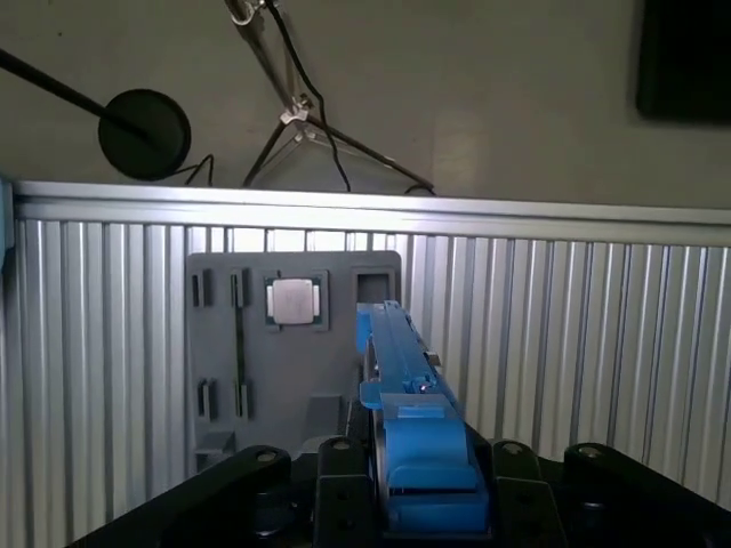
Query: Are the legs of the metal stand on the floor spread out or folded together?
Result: Spread out
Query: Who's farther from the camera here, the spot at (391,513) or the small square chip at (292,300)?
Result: It's the small square chip at (292,300).
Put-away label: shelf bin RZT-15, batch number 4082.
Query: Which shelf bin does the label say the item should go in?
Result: The label says it should go in shelf bin RZT-15.
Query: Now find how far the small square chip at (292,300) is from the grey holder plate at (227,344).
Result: That's roughly 8.0 cm.
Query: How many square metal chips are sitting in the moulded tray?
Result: Just one
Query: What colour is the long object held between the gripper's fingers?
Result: Blue
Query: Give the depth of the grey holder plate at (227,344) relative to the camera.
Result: Its depth is about 44.0 cm.
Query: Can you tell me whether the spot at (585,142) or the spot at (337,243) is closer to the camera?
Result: The spot at (337,243), it seems.
